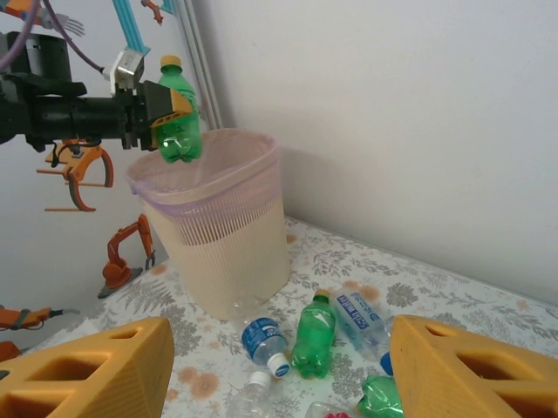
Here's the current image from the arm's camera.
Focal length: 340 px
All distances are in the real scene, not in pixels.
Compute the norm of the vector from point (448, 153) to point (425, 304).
~27.9 cm

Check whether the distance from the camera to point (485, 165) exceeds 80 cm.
No

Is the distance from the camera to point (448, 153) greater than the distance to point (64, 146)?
No

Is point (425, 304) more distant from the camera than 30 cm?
Yes

